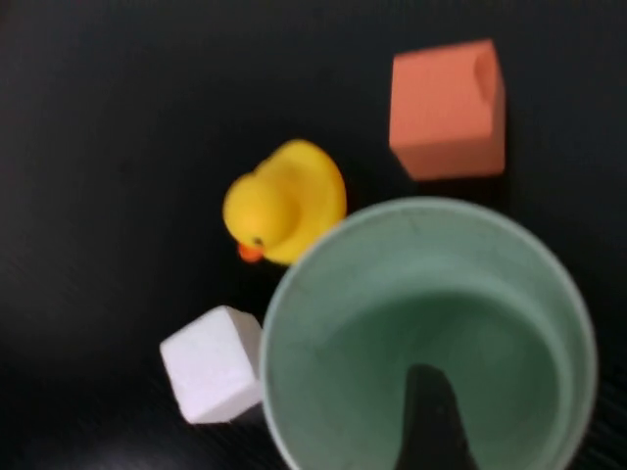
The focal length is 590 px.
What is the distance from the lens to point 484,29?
0.268 meters

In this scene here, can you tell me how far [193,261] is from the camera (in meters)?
0.291

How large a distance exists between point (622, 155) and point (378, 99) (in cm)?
10.5

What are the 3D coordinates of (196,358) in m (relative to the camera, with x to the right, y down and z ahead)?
(-0.044, 0.048, 0.241)

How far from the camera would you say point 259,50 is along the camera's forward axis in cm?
31.3

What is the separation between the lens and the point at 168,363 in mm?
245

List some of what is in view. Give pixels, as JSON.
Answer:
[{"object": "cup", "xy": [430, 323]}]

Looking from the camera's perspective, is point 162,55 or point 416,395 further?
point 162,55

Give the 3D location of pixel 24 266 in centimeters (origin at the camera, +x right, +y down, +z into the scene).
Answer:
(-15.6, 1.4, 33.1)

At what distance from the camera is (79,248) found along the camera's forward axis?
319 millimetres

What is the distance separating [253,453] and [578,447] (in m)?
0.126

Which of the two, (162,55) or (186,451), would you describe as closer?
(186,451)

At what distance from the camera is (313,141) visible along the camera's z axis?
285mm

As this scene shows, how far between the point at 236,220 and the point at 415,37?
0.127 m

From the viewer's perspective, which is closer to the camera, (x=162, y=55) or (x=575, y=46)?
(x=575, y=46)

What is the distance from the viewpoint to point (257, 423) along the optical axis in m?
0.252

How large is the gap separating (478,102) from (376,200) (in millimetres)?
64

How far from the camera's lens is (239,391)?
23.3cm
